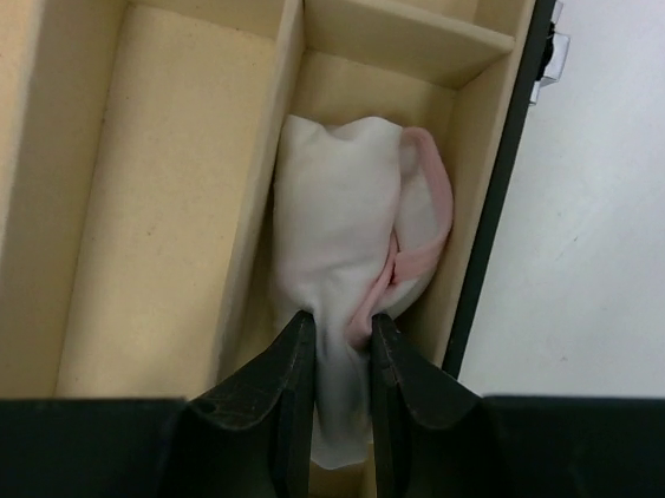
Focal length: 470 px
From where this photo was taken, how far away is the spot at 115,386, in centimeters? 16 cm.
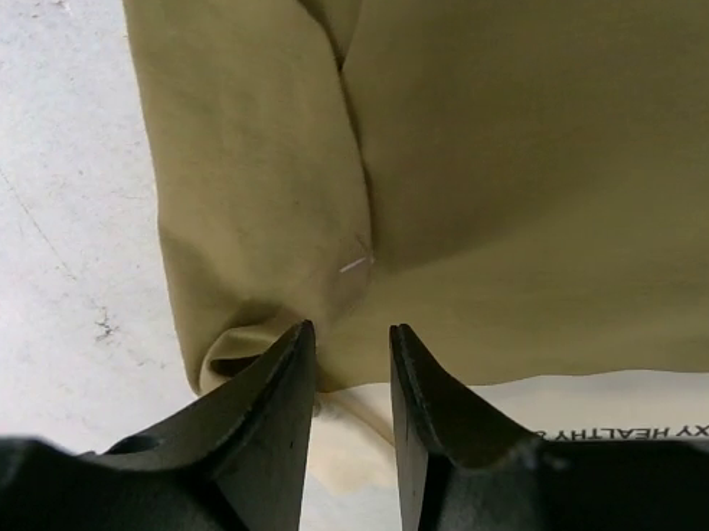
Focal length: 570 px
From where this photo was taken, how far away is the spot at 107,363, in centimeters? 22 cm.
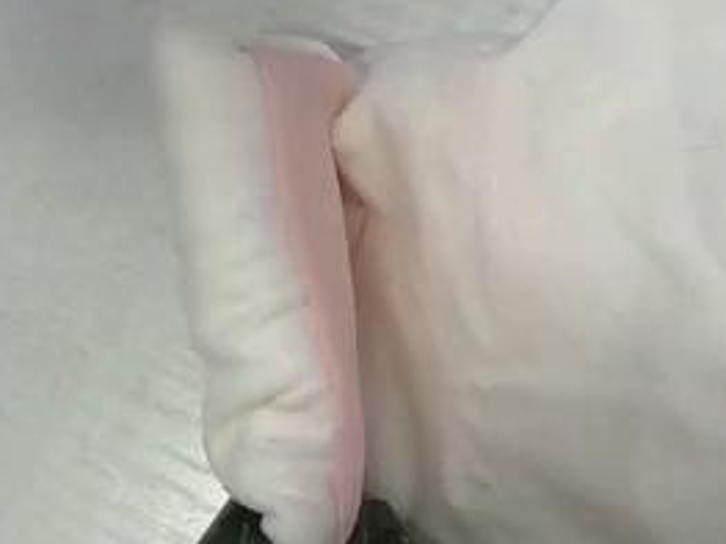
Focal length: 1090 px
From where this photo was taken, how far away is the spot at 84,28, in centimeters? 17 cm.
